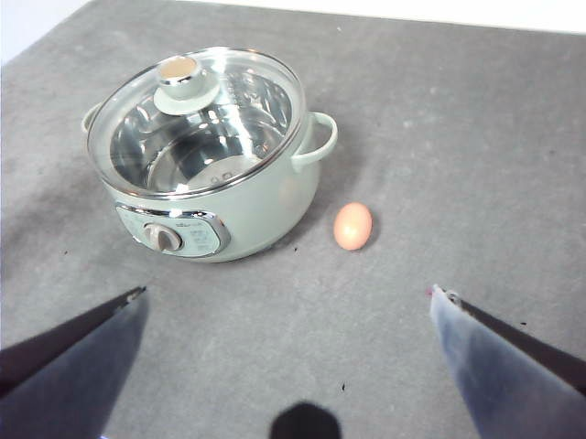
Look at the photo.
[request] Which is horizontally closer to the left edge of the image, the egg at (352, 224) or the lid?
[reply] The lid.
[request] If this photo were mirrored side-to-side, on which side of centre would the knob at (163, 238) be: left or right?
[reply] Right.
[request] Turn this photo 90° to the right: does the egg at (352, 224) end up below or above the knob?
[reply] Below.
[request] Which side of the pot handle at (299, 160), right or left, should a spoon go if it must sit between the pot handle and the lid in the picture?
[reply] Left.
